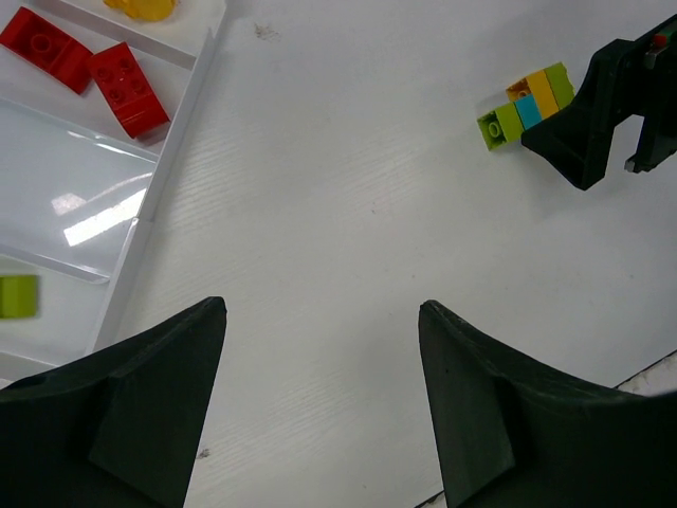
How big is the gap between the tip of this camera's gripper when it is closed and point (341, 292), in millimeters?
210

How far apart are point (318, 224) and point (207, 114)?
128mm

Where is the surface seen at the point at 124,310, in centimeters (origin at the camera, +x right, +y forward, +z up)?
(-16.8, 32.9, -4.0)

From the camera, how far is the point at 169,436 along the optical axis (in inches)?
4.00

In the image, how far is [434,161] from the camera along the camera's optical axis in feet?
1.222

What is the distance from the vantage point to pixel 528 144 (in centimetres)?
34.3

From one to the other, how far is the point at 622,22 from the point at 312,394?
18.37 inches

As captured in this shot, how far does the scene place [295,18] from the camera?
349 mm

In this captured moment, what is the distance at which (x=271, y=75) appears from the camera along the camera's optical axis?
1.134ft

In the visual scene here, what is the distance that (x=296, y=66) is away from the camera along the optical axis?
349 millimetres

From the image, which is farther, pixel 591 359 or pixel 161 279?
pixel 591 359

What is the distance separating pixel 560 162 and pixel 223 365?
0.316 metres

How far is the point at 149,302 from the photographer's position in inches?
13.05

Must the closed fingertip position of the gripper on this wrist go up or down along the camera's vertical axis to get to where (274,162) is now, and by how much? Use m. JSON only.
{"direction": "up", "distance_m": 0.099}

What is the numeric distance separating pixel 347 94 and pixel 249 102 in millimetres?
84

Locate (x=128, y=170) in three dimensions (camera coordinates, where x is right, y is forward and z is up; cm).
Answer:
(-16.2, 32.3, 7.0)

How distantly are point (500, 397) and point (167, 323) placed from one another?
0.289 ft

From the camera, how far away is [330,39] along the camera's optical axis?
0.354m

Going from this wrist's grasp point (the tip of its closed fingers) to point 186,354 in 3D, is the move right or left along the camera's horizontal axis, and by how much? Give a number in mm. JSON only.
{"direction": "left", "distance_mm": 35}

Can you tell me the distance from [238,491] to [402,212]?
0.911 feet

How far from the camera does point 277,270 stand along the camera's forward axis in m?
0.349

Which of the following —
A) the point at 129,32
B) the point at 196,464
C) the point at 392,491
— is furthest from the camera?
the point at 392,491

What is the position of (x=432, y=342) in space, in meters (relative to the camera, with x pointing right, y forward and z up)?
(0.030, 0.129, -0.025)

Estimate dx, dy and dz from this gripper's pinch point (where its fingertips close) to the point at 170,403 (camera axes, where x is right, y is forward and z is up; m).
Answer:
(-0.035, -0.047, -0.019)

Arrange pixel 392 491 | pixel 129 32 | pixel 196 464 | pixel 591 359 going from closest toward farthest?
pixel 129 32
pixel 196 464
pixel 392 491
pixel 591 359

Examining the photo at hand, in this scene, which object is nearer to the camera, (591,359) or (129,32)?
(129,32)

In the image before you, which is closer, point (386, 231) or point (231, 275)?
point (231, 275)
